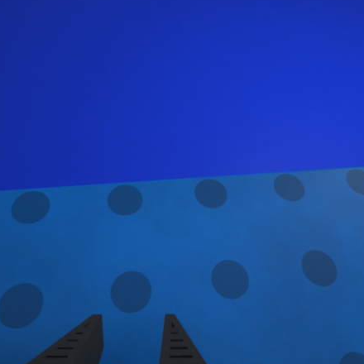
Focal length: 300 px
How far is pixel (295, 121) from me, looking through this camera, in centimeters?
I'd estimate 115.5 centimeters.
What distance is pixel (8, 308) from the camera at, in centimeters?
About 13.5 centimeters.
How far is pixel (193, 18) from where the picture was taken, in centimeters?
The depth is 142.5 centimeters.
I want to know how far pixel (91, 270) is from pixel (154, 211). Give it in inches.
Roughly 1.7 inches in a straight line.
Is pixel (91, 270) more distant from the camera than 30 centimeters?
Nope.
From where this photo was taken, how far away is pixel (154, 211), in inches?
It's 6.6 inches away.
